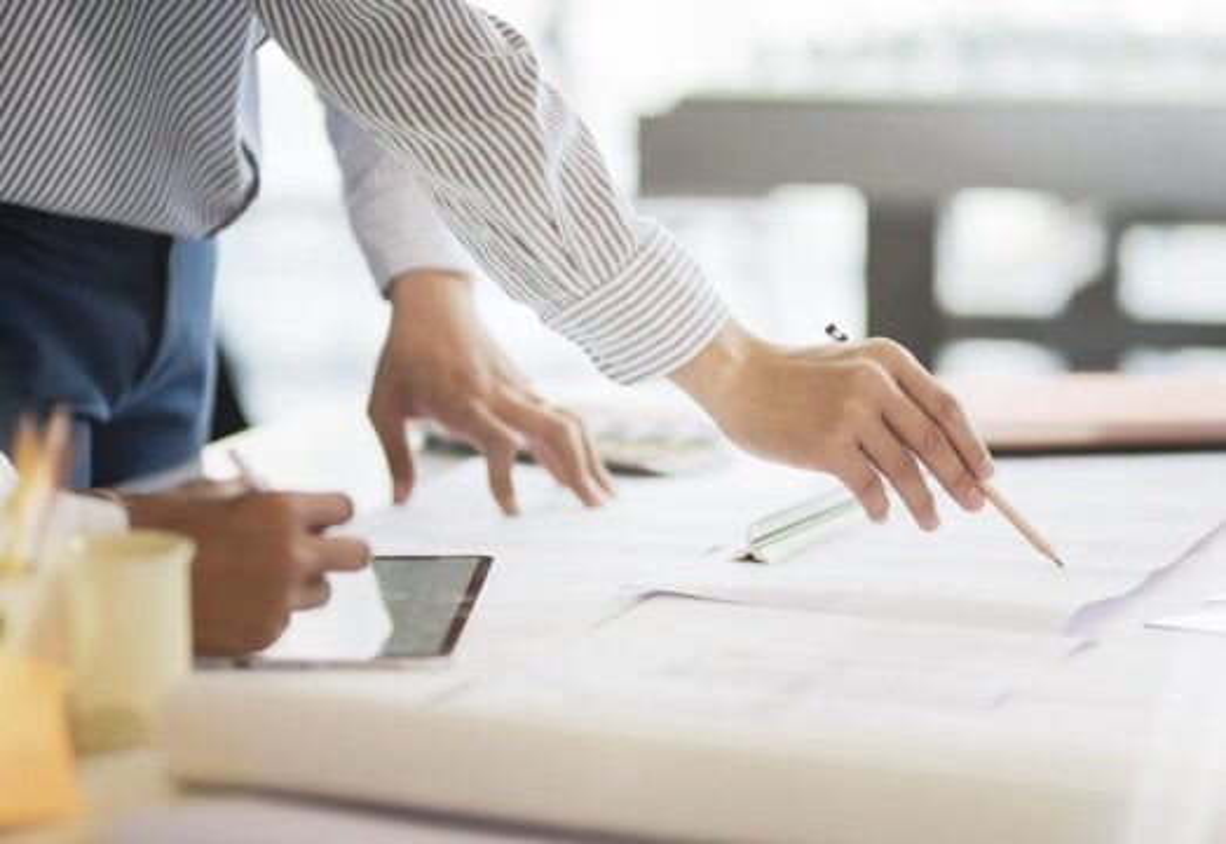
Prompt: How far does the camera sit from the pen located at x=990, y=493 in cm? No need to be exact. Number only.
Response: 181

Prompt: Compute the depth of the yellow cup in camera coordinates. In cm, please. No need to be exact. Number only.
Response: 142

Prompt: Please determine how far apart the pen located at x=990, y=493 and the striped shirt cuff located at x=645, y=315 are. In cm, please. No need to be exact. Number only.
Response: 26

